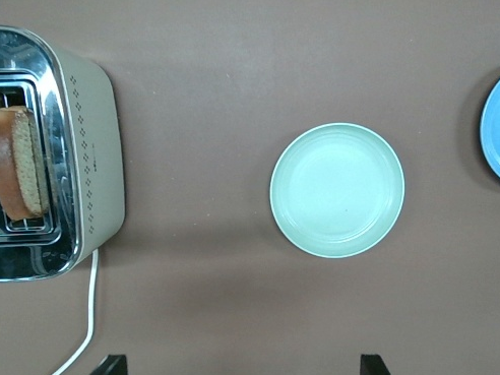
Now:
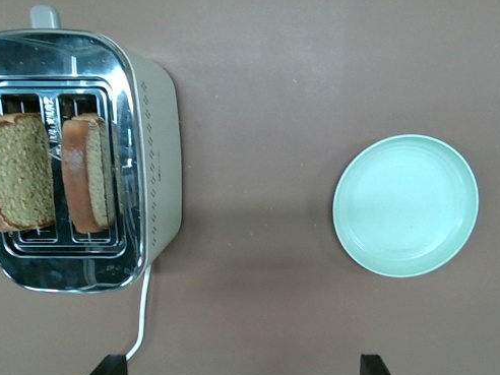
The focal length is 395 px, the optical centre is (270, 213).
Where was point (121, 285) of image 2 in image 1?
[58, 271]
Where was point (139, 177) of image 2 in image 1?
[71, 165]
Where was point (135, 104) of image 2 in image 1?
[63, 96]
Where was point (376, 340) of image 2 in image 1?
[322, 322]
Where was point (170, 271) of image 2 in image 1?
[117, 264]
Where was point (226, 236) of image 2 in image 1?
[170, 227]
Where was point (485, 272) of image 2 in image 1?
[417, 250]
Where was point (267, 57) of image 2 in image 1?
[201, 54]
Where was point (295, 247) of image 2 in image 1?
[237, 235]
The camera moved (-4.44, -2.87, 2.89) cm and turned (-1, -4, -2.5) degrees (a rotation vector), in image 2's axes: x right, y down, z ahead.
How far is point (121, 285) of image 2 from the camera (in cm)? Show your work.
Match in image 1: (58, 271)
Lens distortion: small
Without the rotation = (58, 271) rotated by (1, 4, 2.5) degrees = (91, 254)
Parallax in y = 254 − 285 = -31 px
Pixels from centre = 254 − 213 = 41 px
Depth = (focal length × move down − pixels from centre × move ahead) / parallax = (395 × (-2.87) − 41 × 2.89) / (-31) = (-1133.65 − 118.49) / (-31) = -1252.14 / (-31) = 40.4 cm
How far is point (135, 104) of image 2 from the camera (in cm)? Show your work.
Match in image 1: (63, 96)
Lens distortion: small
Without the rotation = (63, 96) rotated by (1, 4, 2.5) degrees = (101, 84)
Parallax in x = 101 − 135 = -34 px
Pixels from centre = 101 − 270 = -169 px
Depth = (focal length × move right − pixels from centre × move ahead) / parallax = (395 × (-4.44) − (-169) × 2.89) / (-34) = (-1753.8 − (-488.41)) / (-34) = -1265.39 / (-34) = 37.2 cm
